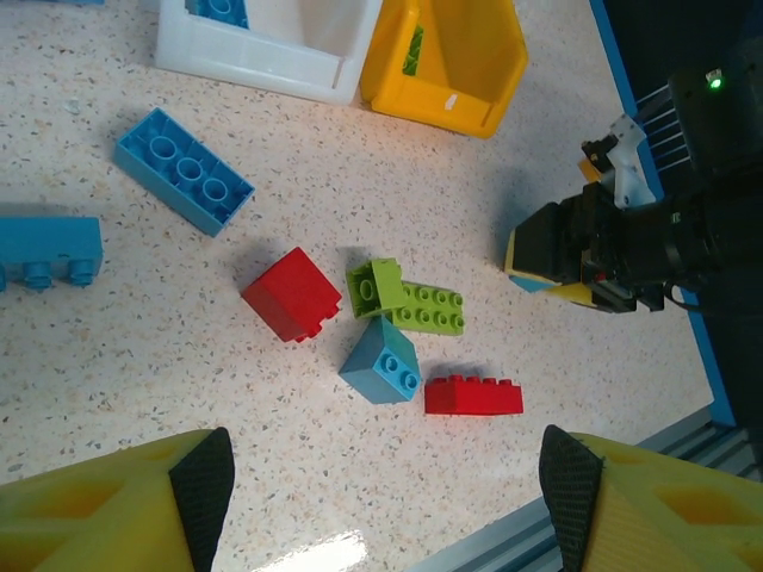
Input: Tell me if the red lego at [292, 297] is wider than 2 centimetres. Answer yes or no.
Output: Yes
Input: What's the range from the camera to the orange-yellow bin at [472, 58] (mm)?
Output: It's roughly 396 millimetres from the lens.
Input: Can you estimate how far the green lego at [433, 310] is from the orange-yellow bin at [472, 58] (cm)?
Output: 22.7 centimetres
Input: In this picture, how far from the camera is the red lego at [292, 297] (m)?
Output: Roughly 0.246 metres from the viewpoint.
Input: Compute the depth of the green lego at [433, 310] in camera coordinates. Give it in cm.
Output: Around 32.8 centimetres.
